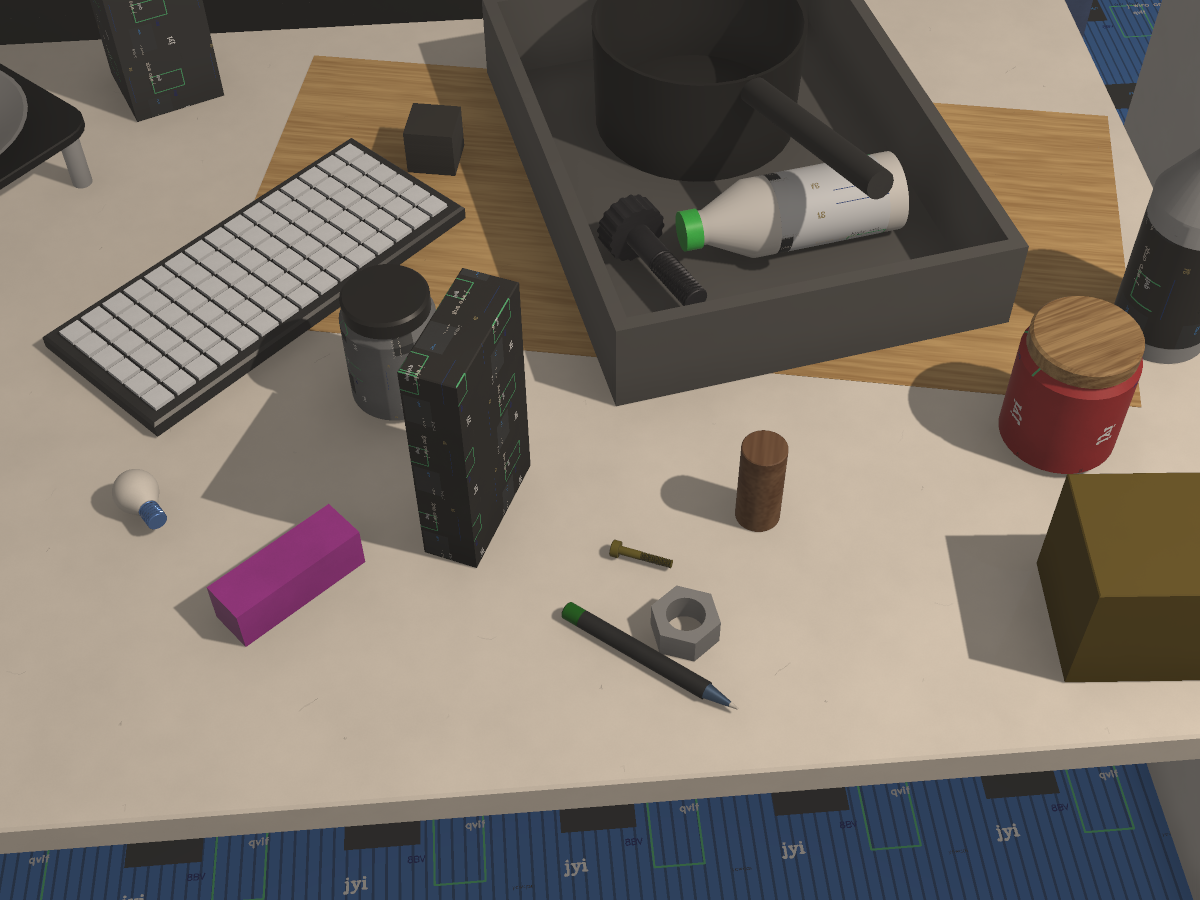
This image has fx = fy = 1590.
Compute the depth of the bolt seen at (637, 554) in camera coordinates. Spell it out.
one hundred two centimetres

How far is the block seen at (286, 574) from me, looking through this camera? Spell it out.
ninety-eight centimetres

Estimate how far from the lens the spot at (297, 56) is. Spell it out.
one hundred thirty-eight centimetres

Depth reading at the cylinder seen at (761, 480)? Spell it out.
one hundred centimetres

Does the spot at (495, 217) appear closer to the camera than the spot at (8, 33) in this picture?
yep

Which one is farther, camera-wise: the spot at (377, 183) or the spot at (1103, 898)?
the spot at (1103, 898)

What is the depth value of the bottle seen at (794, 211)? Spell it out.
one hundred seventeen centimetres

